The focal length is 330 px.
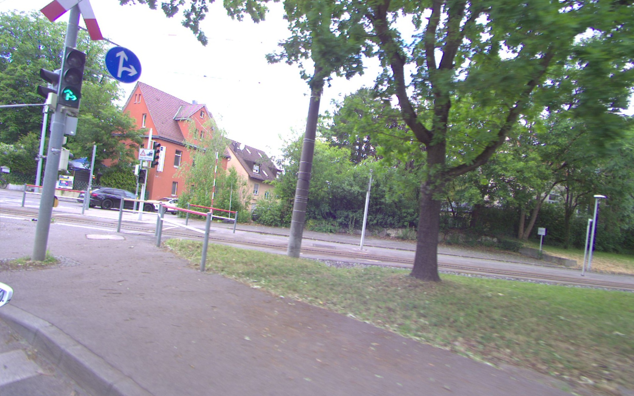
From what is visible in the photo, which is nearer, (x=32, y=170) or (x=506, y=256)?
(x=506, y=256)

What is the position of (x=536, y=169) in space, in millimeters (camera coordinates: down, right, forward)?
(-2036, 12198, 18239)

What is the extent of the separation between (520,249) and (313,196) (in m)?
14.4

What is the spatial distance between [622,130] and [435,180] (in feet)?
11.7

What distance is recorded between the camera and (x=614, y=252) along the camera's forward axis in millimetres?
26422

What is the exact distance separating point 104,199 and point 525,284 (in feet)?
75.5

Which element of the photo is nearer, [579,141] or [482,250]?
[579,141]

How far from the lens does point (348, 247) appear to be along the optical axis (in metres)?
13.8

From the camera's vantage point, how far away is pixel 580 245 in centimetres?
2581

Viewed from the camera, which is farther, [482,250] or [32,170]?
[32,170]

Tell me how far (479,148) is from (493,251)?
59.1ft

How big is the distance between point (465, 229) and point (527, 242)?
4.28 metres

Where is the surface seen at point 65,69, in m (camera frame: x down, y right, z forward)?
(-2.00, -3.82, 4.93)

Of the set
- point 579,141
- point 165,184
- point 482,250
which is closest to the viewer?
point 579,141

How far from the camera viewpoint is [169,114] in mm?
36806

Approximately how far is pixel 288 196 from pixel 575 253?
19.3 metres

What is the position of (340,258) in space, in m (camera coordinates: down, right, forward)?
(1.55, 0.69, 10.24)

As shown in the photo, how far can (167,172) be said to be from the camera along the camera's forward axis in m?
34.8

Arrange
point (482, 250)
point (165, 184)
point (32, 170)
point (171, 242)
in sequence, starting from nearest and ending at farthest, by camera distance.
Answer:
point (171, 242)
point (482, 250)
point (32, 170)
point (165, 184)

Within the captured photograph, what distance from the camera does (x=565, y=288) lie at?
26.9 feet

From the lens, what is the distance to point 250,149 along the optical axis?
5492 cm

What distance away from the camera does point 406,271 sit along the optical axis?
7840 mm

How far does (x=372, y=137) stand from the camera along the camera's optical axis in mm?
7580
